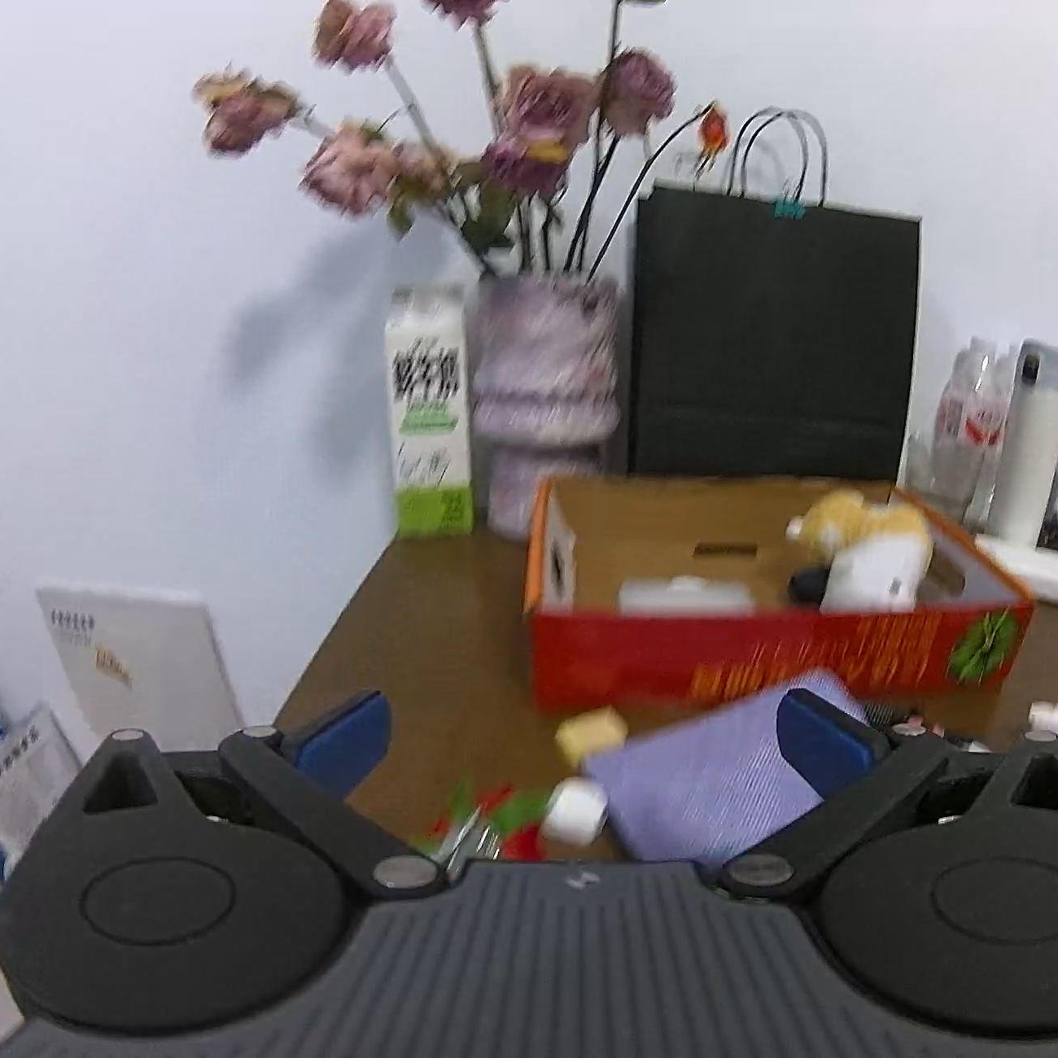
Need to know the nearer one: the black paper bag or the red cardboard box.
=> red cardboard box
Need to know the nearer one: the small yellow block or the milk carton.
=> small yellow block
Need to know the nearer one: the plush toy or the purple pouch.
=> purple pouch
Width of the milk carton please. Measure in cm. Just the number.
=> 7.2
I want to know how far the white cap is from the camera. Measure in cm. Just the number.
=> 26.0
